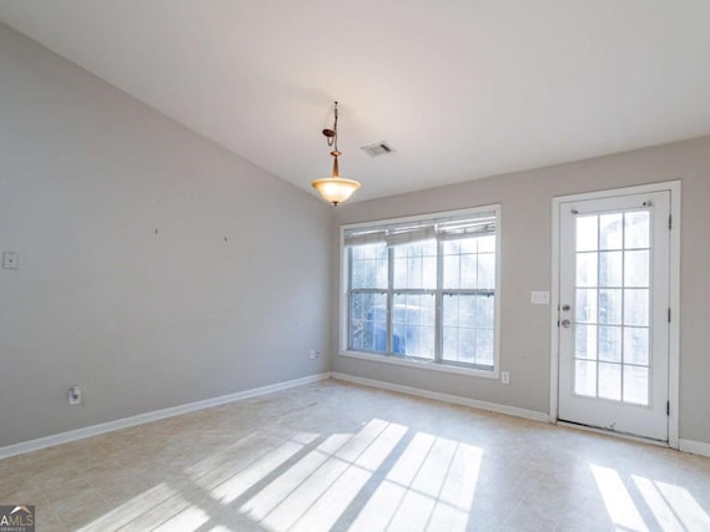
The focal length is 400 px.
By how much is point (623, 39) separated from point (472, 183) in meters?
2.15

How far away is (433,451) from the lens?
10.2ft

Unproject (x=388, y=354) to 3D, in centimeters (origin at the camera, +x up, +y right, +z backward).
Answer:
(-113, 43, -513)

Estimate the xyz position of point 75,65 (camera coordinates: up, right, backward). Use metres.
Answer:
(1.70, -2.36, -3.39)

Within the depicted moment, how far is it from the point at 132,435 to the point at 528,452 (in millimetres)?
3233

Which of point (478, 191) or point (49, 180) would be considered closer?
point (49, 180)

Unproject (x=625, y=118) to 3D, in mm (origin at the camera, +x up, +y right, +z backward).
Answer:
(1115, 2050, -3047)

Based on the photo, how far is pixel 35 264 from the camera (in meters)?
3.17

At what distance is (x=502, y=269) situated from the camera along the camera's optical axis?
13.7 feet

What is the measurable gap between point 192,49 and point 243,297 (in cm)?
254

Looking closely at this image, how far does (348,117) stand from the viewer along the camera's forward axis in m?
3.57

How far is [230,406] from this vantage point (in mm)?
4216

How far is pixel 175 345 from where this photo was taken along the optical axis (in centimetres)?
401

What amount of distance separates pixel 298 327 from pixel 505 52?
380cm

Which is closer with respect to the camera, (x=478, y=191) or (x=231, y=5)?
(x=231, y=5)

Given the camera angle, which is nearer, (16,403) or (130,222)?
(16,403)

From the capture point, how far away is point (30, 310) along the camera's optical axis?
314 cm

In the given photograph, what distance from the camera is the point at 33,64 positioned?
10.4 ft

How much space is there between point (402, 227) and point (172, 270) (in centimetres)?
268

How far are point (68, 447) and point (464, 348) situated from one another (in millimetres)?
3750

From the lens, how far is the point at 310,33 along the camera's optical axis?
8.83 ft

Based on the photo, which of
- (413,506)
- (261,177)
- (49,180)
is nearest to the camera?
(413,506)

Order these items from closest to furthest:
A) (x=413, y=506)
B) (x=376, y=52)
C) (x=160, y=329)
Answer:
(x=413, y=506)
(x=376, y=52)
(x=160, y=329)
